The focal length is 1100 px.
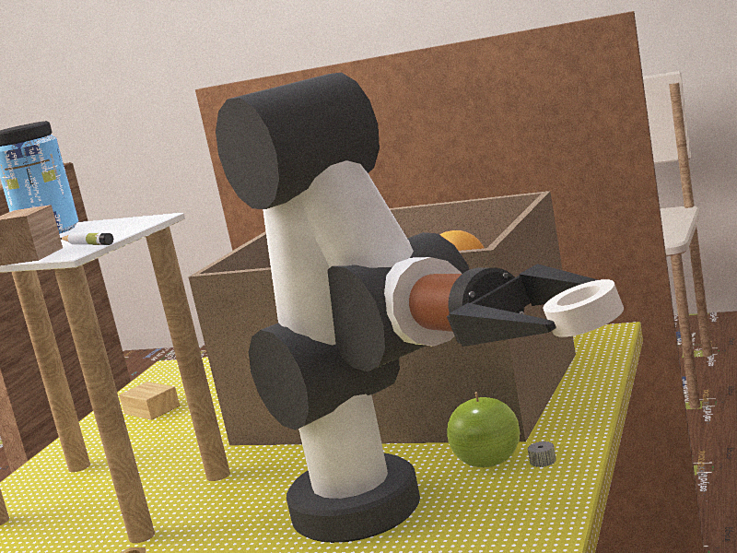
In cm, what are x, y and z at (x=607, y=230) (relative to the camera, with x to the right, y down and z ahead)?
(40.1, -7.7, 184.5)

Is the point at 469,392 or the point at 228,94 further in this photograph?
the point at 228,94

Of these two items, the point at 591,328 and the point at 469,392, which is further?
the point at 469,392

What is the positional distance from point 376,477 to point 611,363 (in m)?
0.425

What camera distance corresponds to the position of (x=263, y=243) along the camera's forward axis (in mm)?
1455

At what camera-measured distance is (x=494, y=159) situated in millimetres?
1868

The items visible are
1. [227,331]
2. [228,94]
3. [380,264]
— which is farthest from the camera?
[228,94]

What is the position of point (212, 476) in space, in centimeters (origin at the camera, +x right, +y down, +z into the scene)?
(-18.0, 23.1, 126.4)

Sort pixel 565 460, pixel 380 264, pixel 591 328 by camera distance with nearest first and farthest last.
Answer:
pixel 591 328, pixel 380 264, pixel 565 460

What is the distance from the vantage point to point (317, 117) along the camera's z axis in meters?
0.953

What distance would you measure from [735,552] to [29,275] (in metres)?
1.589

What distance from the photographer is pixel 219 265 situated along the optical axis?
1.355 metres

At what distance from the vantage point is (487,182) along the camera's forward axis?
1.884m

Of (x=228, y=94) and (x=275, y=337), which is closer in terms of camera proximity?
(x=275, y=337)

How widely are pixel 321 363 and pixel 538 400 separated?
34.3 cm

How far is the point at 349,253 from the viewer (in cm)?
98.4

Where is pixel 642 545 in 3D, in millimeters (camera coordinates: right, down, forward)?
(499, 489, 1999)

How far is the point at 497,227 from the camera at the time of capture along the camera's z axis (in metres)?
1.408

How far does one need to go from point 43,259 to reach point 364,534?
1.364ft

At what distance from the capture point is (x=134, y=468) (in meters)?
1.138

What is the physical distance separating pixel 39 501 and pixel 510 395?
1.887 ft

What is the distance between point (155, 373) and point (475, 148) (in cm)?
65.4

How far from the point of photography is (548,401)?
1.298m
